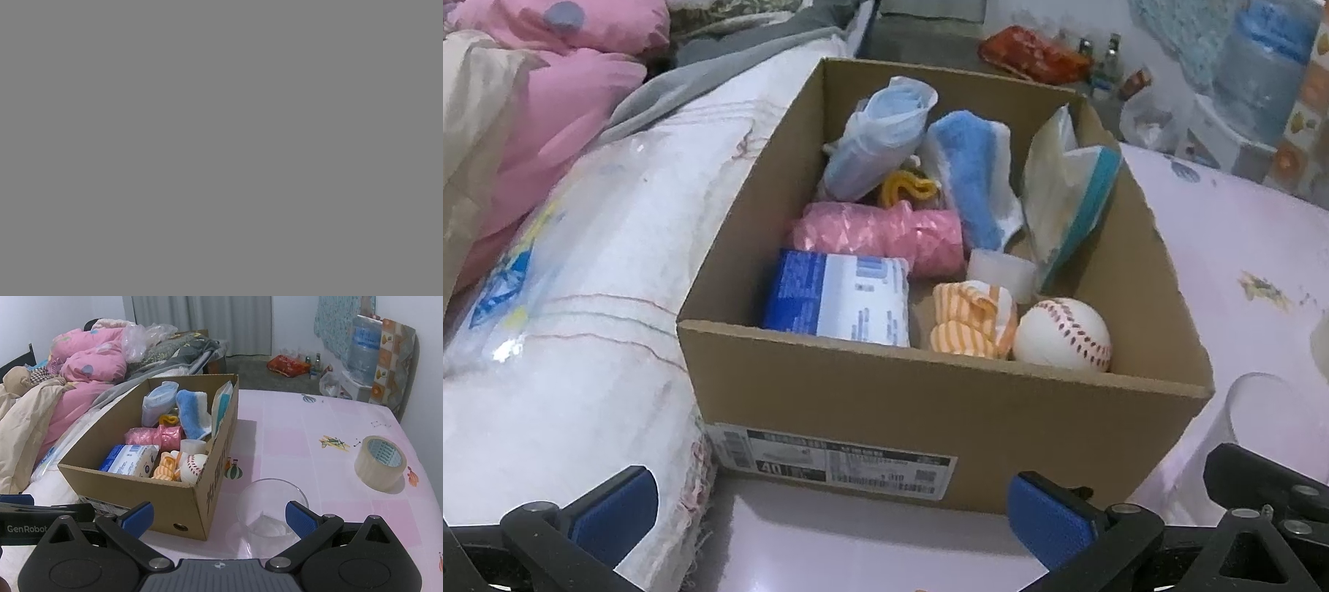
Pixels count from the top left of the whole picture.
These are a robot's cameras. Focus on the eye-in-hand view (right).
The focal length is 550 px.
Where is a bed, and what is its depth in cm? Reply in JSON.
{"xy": [554, 303], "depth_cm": 26.4}
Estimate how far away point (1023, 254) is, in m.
0.400
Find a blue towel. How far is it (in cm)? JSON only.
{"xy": [971, 171], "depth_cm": 35.9}
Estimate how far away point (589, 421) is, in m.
0.225
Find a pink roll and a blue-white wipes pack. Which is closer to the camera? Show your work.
Pink roll: at (877, 231), depth ≈ 34.4 cm
Blue-white wipes pack: at (837, 297), depth ≈ 28.3 cm
Comparison: 28.3 < 34.4
Closer: blue-white wipes pack
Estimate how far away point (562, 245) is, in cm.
29.3
